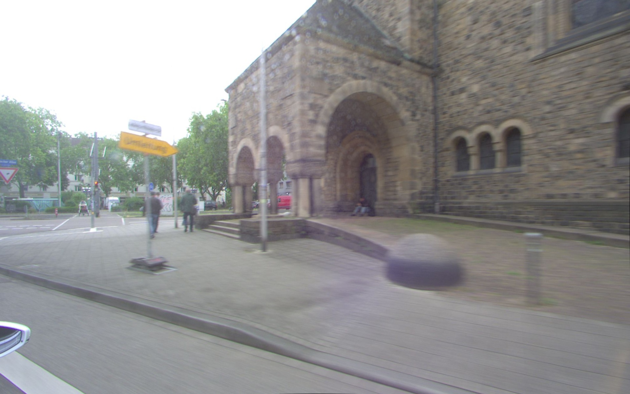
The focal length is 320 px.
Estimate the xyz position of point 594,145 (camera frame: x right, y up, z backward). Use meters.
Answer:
(8.56, 1.70, -9.88)

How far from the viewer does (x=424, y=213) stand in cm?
1386

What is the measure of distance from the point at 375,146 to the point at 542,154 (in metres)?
6.65

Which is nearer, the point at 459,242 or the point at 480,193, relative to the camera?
the point at 459,242

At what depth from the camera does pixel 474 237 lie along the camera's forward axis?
8973mm

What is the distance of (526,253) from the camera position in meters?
6.99

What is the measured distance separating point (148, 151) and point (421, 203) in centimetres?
1086

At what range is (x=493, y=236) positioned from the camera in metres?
9.23

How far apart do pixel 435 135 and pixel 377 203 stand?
3878 mm

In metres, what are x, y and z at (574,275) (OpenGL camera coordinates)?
(4.34, -1.17, -5.40)

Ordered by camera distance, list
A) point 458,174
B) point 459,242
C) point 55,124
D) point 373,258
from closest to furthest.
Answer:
point 373,258, point 459,242, point 458,174, point 55,124

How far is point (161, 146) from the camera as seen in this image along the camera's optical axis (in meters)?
6.87

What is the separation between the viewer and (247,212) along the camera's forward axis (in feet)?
52.4

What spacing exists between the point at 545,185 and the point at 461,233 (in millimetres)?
3914

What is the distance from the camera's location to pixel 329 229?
9308 millimetres

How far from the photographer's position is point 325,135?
11.1m

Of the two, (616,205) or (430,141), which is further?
(430,141)

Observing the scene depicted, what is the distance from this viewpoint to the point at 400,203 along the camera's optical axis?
14.0 m

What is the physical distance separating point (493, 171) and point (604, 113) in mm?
3699

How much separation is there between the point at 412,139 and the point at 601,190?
20.8 ft

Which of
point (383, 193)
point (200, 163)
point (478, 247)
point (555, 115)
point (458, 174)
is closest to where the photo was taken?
point (478, 247)

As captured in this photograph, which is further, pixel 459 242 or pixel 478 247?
pixel 459 242

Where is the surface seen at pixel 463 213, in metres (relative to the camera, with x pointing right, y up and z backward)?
(6.14, -0.44, -13.38)
